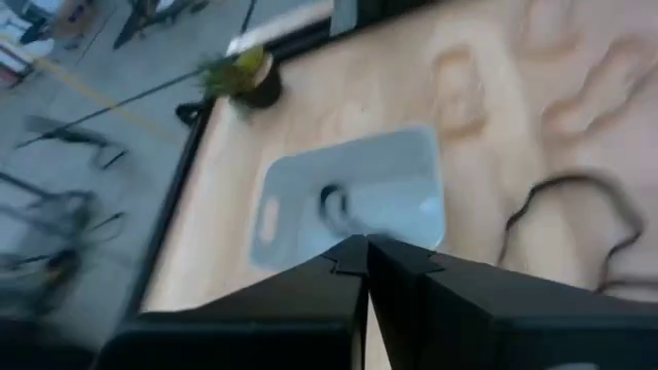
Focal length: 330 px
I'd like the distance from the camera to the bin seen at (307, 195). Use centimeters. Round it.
About 43 centimeters

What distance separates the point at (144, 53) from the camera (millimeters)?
About 3766 millimeters

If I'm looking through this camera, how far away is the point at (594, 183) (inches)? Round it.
About 12 inches

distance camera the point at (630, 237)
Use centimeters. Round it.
About 27 centimeters

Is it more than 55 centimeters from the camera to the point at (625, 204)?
No

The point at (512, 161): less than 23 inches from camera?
Yes

